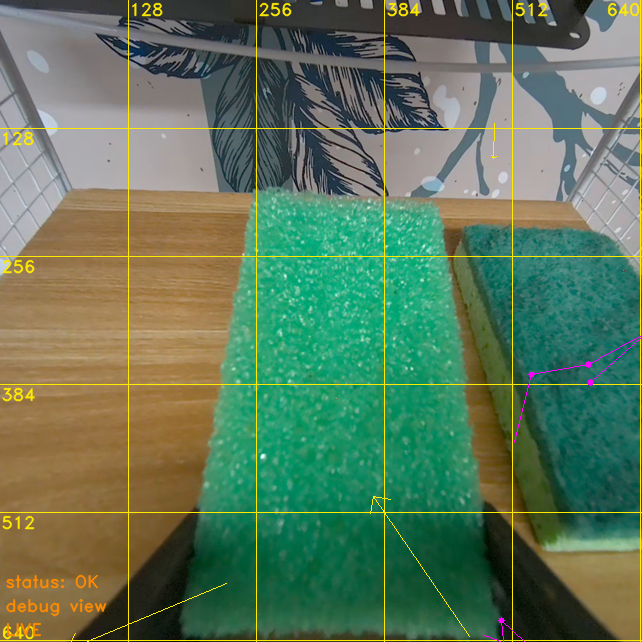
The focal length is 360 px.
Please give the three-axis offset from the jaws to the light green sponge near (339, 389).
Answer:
It's 0.1 cm to the right, 2.9 cm up and 1.5 cm forward.
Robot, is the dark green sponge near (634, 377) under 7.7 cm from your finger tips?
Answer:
No.
